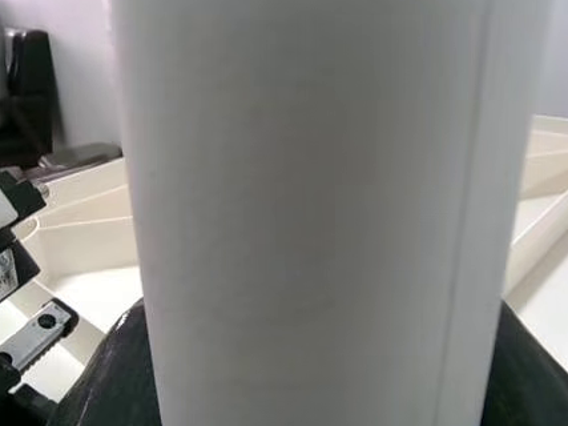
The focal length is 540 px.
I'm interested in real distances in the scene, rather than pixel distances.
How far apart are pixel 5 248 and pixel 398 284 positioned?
4.08 inches

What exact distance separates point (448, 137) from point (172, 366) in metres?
0.036

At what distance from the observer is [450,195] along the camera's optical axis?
5.4cm

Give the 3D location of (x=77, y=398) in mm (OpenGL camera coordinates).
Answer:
(-24, -21, -60)

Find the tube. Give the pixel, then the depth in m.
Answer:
(330, 236), 0.053 m

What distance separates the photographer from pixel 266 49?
48 millimetres

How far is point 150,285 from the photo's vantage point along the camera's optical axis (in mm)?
56

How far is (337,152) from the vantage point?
0.166ft

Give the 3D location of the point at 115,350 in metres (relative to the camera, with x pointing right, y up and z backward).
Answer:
(-0.021, -0.017, -0.065)

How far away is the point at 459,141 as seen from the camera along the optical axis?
5.3 centimetres

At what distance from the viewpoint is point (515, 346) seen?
6.5 centimetres

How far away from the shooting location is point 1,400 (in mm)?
147

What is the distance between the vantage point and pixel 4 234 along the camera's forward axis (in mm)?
123
